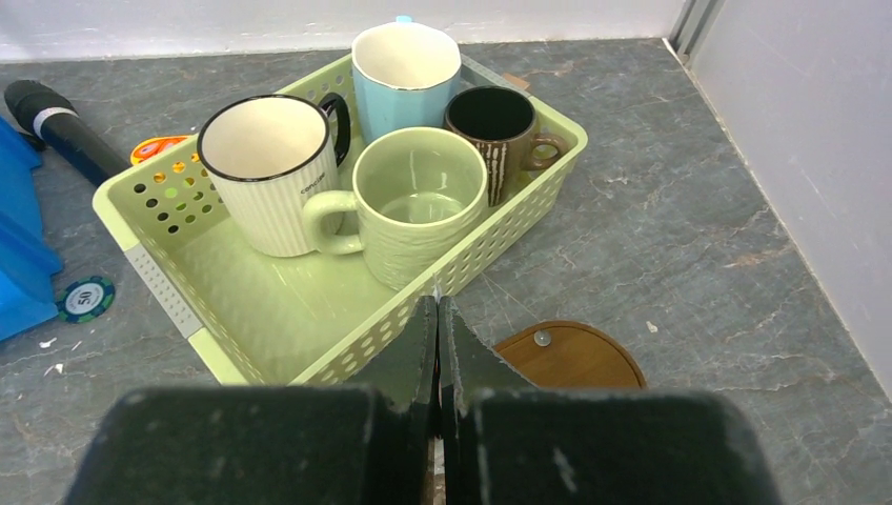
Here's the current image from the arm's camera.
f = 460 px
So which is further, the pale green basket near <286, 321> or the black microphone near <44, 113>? The black microphone
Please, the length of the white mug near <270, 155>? Approximately 12.1 cm
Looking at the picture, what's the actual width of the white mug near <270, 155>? Approximately 8.3 cm
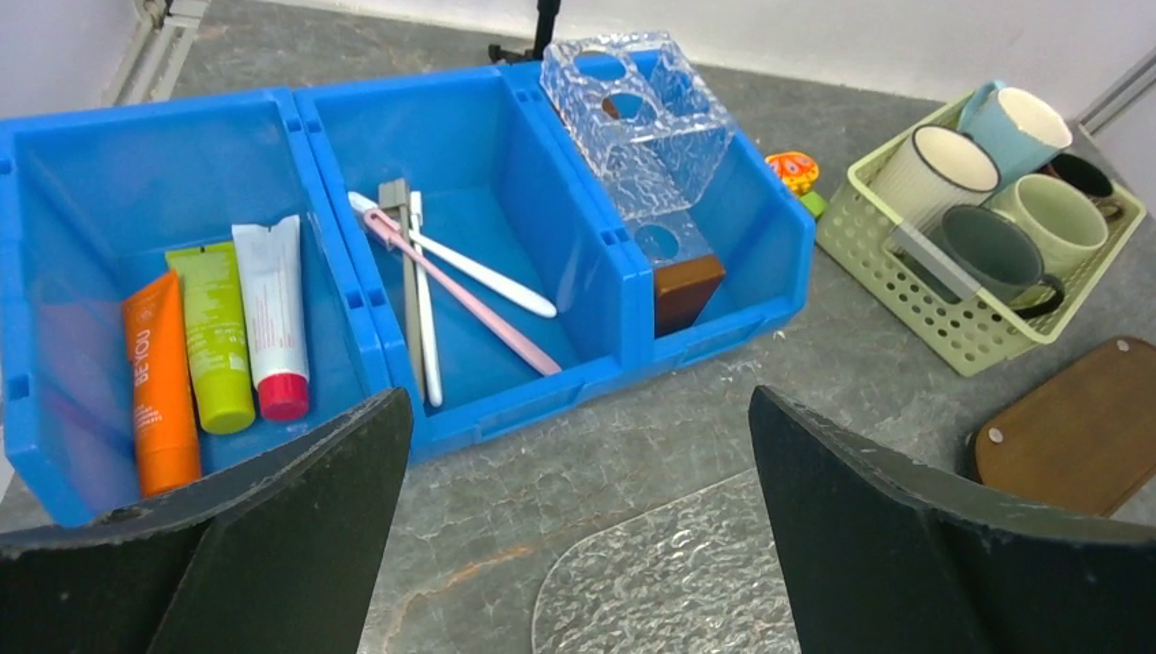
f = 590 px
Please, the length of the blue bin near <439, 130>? Approximately 25.1 cm
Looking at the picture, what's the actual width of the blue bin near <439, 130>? Approximately 15.1 cm
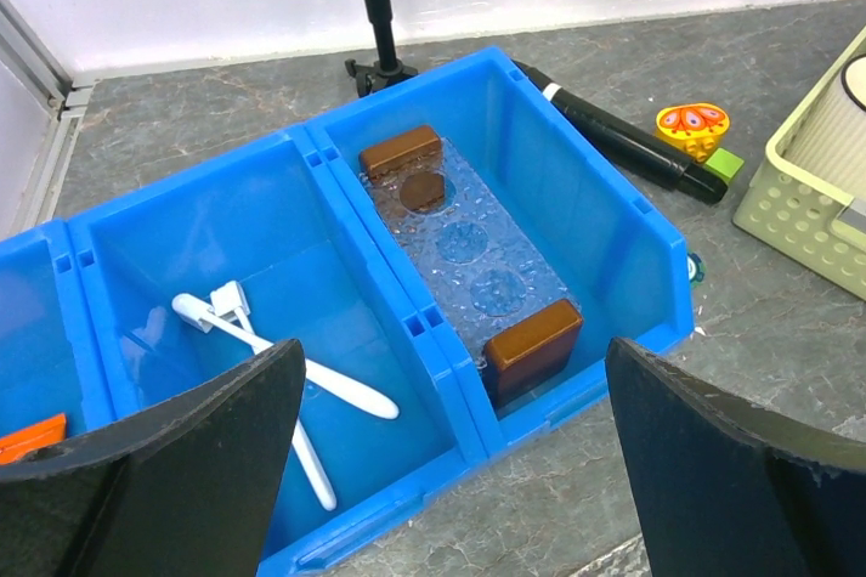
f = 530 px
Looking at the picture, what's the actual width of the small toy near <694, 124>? Approximately 5.5 cm
